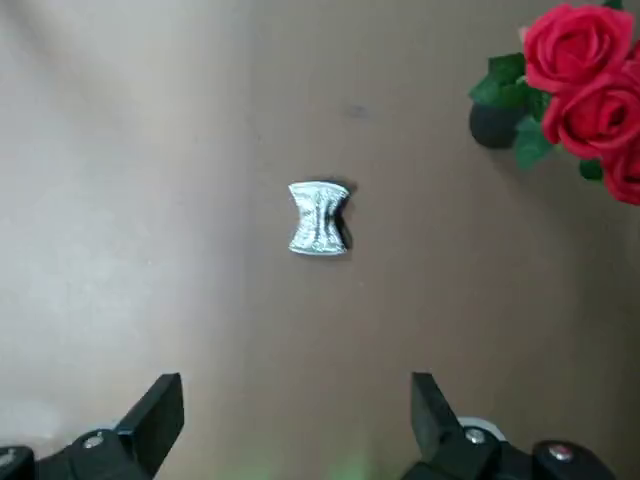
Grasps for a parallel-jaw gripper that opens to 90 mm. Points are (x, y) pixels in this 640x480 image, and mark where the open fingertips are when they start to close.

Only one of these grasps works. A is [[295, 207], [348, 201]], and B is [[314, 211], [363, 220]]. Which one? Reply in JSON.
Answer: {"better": "A", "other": "finger_hits_object"}

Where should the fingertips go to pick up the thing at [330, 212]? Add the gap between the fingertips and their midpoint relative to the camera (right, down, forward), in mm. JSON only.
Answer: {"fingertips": [[292, 221], [344, 213]], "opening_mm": 87, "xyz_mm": [-4, -40, 637]}

